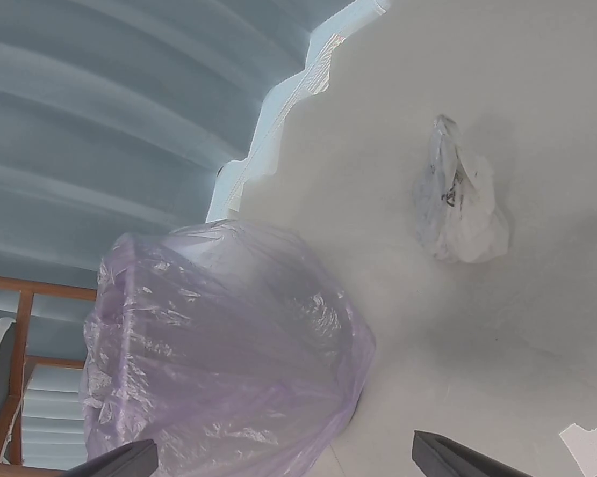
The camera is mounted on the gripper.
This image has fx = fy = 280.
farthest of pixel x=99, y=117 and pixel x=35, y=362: pixel x=35, y=362
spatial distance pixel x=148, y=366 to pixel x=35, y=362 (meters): 0.890
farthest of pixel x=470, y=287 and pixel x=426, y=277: pixel x=426, y=277
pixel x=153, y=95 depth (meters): 0.444
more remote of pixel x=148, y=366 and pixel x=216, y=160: pixel x=216, y=160
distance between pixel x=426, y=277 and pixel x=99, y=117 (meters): 0.630
